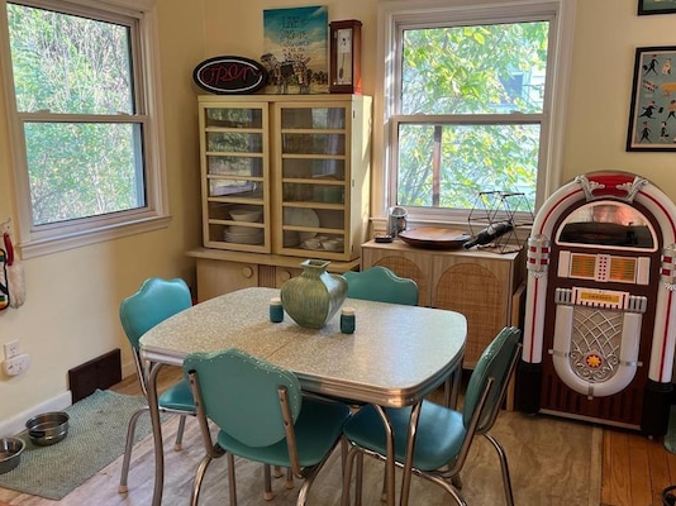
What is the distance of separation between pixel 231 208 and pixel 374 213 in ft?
3.08

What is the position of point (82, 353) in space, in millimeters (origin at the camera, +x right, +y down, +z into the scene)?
(-1354, 534, 3246)

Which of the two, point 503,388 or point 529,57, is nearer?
point 503,388

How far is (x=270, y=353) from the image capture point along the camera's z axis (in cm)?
198

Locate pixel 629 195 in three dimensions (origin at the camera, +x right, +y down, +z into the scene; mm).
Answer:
(1252, -247, 2614)

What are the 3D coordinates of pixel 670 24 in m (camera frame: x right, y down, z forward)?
(1.60, -1.10, 2.92)

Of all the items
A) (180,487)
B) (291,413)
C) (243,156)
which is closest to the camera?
(291,413)

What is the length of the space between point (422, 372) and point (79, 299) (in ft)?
6.87

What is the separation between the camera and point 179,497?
2.38m

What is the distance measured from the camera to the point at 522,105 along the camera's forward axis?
336cm

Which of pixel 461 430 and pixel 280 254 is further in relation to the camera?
pixel 280 254

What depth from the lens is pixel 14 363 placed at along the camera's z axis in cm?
283

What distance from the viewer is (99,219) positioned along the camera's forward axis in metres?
3.29

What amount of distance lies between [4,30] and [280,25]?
1.57 metres

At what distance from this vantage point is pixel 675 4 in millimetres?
2892

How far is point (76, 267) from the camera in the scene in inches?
124

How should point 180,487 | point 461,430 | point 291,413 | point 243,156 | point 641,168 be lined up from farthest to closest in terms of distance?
point 243,156 > point 641,168 > point 180,487 > point 461,430 > point 291,413

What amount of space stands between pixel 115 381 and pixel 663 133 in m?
3.17

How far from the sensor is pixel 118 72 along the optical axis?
340 cm

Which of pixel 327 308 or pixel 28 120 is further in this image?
pixel 28 120

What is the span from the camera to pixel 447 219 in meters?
3.61

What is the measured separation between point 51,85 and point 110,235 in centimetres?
82

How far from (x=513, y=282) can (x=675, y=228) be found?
789 millimetres
